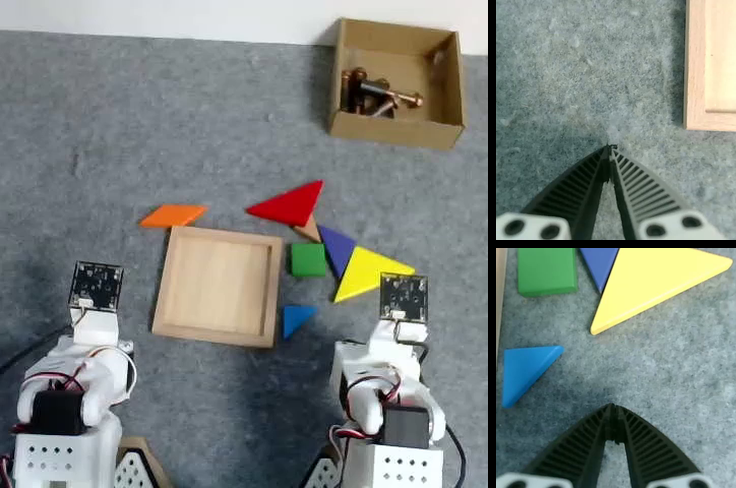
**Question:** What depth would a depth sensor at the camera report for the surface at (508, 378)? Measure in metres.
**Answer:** Approx. 0.137m.

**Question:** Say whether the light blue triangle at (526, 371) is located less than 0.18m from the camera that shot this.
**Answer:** Yes.

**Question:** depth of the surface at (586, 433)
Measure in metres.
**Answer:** Approx. 0.101m.

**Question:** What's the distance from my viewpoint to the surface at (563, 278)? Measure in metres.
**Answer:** Approx. 0.143m.

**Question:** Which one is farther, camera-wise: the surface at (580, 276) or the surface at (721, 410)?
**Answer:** The surface at (580, 276).

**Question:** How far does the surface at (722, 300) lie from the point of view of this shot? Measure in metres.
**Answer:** Approx. 0.141m.

